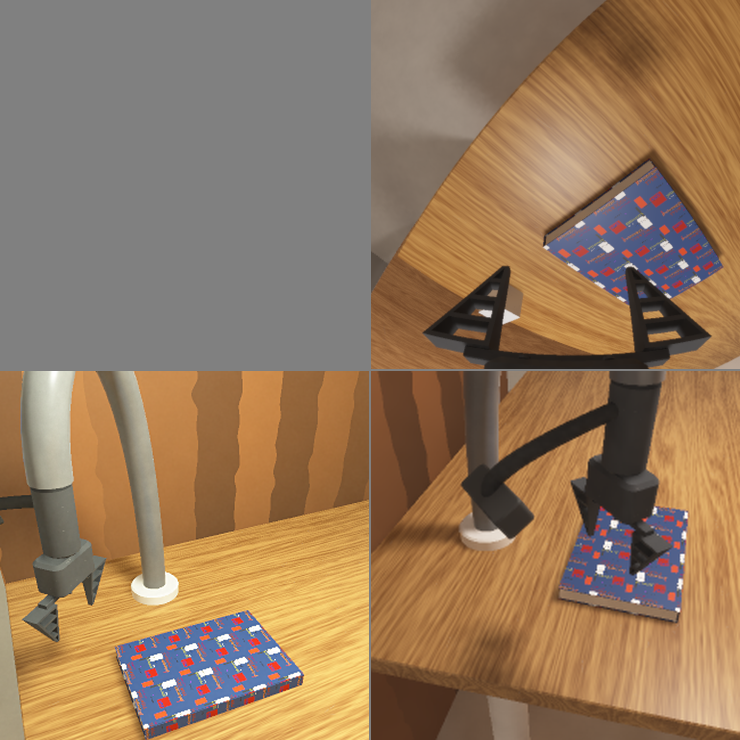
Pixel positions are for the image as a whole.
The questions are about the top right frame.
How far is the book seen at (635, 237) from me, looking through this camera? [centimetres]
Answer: 28.2 centimetres
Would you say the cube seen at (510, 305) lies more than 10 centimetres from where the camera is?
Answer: Yep
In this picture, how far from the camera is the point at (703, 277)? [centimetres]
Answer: 32.4 centimetres
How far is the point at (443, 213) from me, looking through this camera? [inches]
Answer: 11.9 inches
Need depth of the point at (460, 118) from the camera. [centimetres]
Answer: 115.9 centimetres
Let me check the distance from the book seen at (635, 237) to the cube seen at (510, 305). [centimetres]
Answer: 21.1 centimetres
